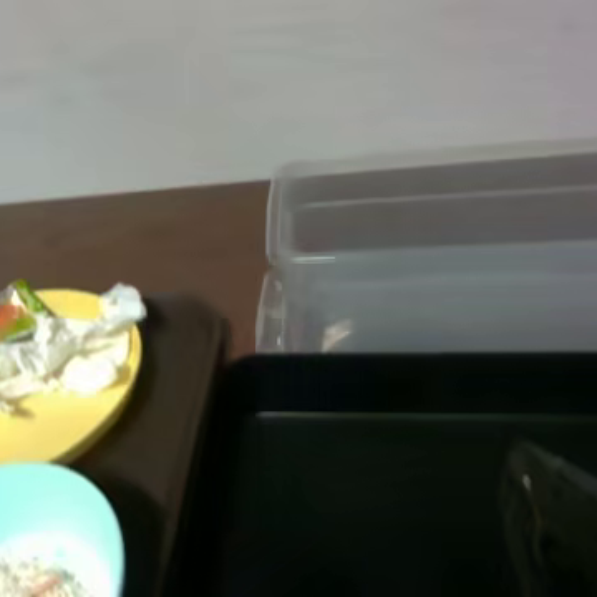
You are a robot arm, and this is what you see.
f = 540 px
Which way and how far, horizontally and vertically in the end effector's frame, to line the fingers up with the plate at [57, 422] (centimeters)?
Left by 10.5 centimeters and down by 13.9 centimeters
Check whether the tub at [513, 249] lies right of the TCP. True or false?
True
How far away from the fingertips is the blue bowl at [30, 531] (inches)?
8.3 inches
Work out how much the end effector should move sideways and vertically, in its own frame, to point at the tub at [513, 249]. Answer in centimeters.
Right by 21.1 centimeters and down by 6.2 centimeters
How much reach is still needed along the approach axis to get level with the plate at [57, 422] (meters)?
0.199 meters
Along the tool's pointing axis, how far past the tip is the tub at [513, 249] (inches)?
11.9 inches
